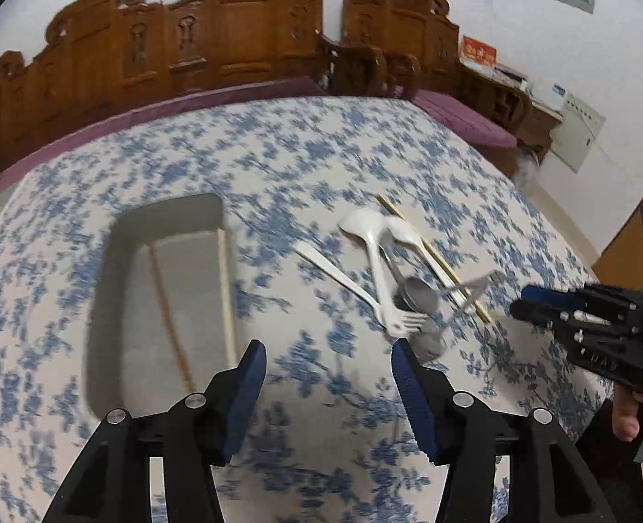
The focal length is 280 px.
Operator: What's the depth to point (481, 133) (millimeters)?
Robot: Roughly 907 mm.
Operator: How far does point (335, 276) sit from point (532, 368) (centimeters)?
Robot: That's roughly 23 cm.
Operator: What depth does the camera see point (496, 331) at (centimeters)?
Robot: Estimated at 25 cm.
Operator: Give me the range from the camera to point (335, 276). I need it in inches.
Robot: I'd estimate 11 in.
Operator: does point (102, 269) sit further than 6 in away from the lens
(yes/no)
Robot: yes
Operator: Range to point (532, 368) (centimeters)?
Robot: Its depth is about 22 cm.
